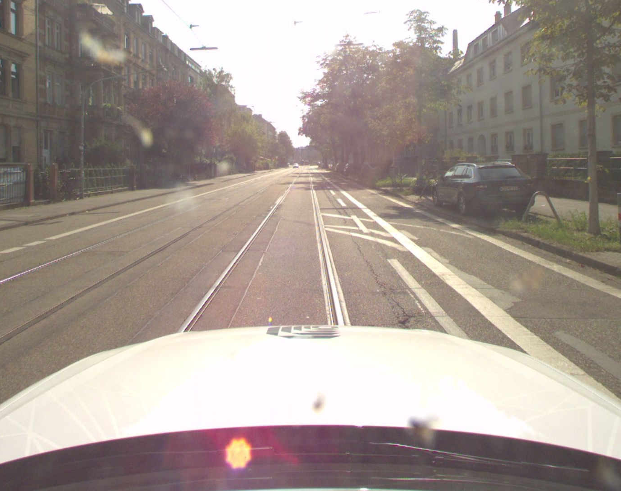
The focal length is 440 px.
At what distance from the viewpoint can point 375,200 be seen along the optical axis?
736 inches

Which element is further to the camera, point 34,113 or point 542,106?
point 542,106

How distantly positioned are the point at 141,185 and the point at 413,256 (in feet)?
82.2

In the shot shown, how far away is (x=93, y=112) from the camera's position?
2966cm

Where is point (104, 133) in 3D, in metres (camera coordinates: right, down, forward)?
(-14.95, -7.94, 30.25)

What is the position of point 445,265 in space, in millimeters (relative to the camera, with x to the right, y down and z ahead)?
(1950, 245, 6618)

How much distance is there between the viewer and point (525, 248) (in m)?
8.09

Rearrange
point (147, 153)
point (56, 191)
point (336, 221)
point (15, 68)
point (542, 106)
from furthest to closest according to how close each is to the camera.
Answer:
point (147, 153) > point (542, 106) > point (15, 68) > point (56, 191) > point (336, 221)

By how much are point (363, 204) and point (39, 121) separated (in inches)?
865

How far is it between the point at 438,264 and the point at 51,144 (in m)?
29.1

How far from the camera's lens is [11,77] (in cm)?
2365

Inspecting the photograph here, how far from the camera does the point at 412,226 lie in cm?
1074

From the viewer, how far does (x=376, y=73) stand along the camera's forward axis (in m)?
38.6

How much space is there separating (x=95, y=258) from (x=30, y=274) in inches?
43.4

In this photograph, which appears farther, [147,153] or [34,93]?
[147,153]

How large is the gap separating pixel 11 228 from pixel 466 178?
1279 cm

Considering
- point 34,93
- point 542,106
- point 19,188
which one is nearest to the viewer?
point 19,188

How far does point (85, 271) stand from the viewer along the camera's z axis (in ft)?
21.2

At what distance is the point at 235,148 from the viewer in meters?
75.4

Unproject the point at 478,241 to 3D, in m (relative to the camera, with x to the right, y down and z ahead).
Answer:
(3.23, -0.12, 8.72)

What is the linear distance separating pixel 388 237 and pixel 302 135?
70.3 metres

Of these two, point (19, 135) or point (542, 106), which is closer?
point (19, 135)

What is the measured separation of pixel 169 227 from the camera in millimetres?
11074
